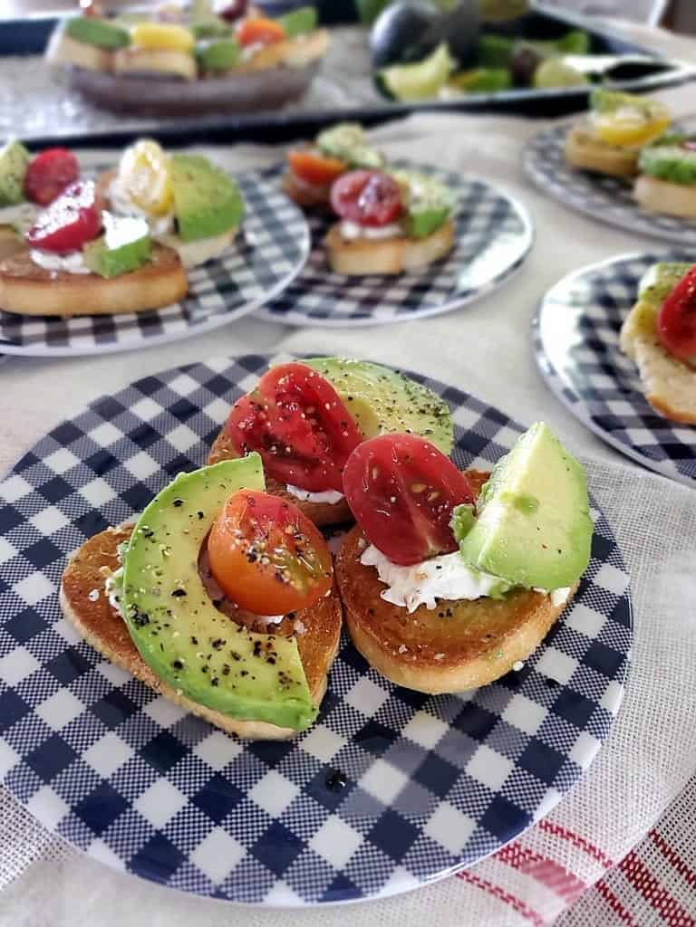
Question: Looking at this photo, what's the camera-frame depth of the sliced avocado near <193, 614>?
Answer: From the viewpoint of this photo, the sliced avocado near <193, 614> is 302 millimetres away.

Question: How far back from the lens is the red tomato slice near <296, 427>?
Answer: Measured from the camera, the red tomato slice near <296, 427> is 351 millimetres away.

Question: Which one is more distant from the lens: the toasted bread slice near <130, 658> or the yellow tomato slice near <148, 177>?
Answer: Between the yellow tomato slice near <148, 177> and the toasted bread slice near <130, 658>, the one that lies farther from the camera is the yellow tomato slice.

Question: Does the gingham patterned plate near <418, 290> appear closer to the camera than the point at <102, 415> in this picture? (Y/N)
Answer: N

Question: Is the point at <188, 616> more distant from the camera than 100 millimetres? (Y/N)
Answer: Y

